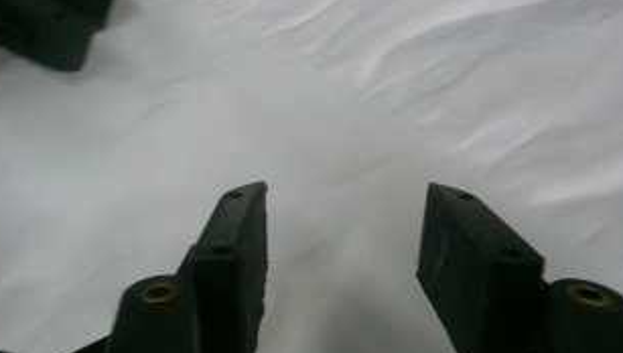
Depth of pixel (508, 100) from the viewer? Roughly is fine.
Its depth is about 22 cm.

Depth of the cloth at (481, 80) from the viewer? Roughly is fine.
Its depth is about 23 cm.

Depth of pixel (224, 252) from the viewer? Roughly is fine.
Its depth is about 8 cm.

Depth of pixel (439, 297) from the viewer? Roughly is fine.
Its depth is about 9 cm.

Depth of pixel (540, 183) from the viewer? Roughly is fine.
Its depth is about 19 cm.

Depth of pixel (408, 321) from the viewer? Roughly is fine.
Its depth is about 16 cm.

